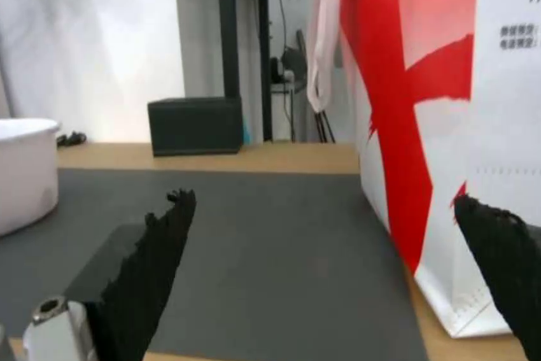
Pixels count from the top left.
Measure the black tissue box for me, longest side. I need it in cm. 21cm.
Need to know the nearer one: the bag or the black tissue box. The bag.
